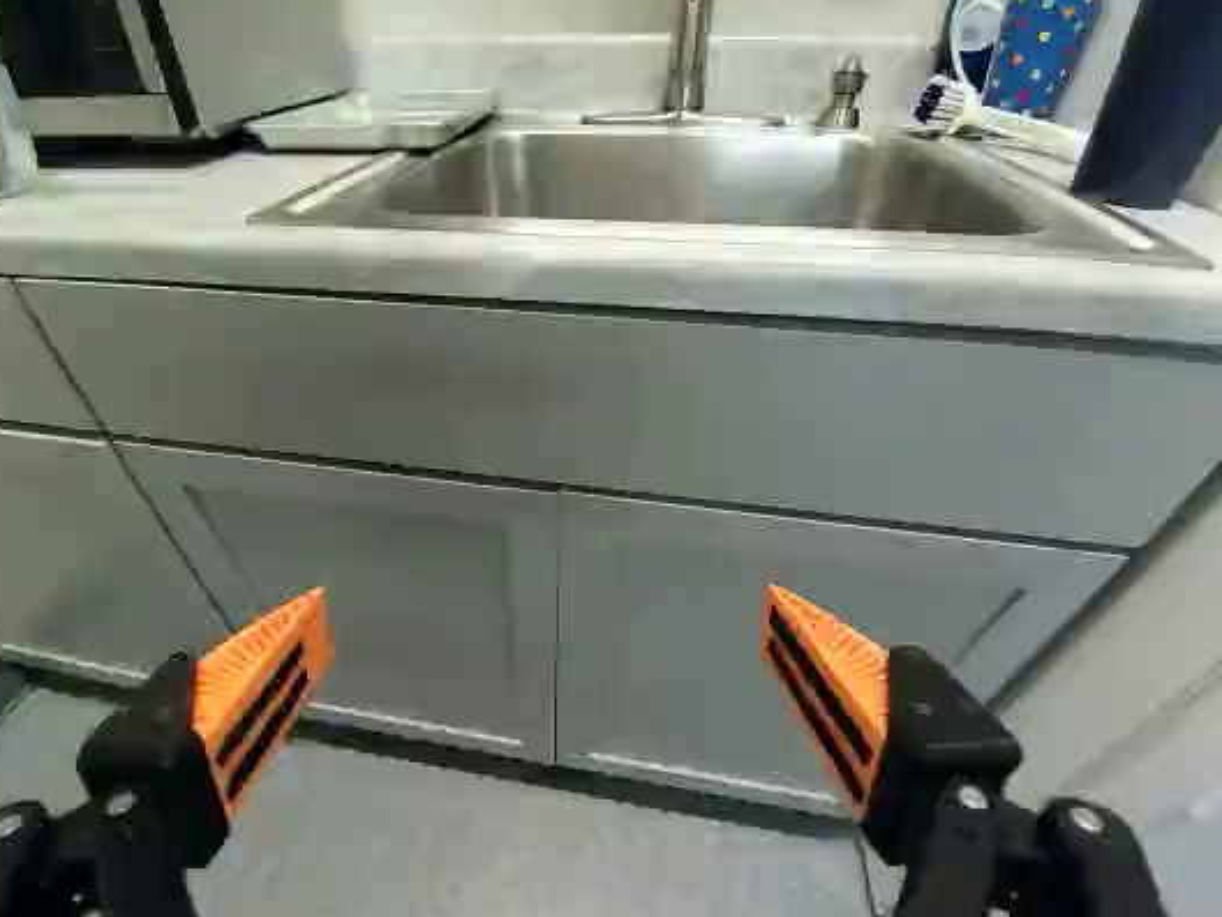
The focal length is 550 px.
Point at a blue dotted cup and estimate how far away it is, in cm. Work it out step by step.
Position in the image: (1052, 17)
Opposite edges: (1000, 35), (1081, 55)
Apparent span = √((1081 − 1000)² + (55 − 35)²) = 83 px
True span ≈ 8.3 cm
Distance = focal length × true span ÷ apparent span = 550 × 8.3 ÷ 83 = 55.0 cm
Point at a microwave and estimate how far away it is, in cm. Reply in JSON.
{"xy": [158, 19], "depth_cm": 48.5}
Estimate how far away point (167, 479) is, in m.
0.562
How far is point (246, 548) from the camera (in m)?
0.623
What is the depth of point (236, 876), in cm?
76.7
